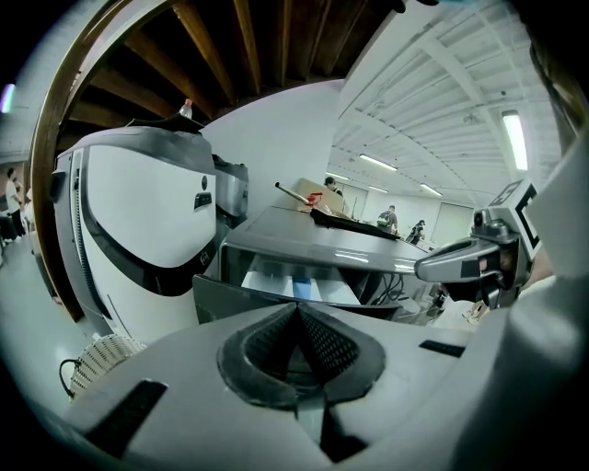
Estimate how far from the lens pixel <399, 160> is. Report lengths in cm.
That's 275 cm.
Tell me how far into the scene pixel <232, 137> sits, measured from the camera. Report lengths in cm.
About 122 cm from the camera.
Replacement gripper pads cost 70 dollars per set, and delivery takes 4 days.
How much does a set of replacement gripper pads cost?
A set of replacement gripper pads costs 70 dollars.
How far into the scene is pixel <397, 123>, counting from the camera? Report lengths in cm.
Estimated at 161 cm.
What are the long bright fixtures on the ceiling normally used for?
Lighting the room
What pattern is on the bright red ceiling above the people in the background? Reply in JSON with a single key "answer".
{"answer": "The ceiling above the people is white, not bright red."}
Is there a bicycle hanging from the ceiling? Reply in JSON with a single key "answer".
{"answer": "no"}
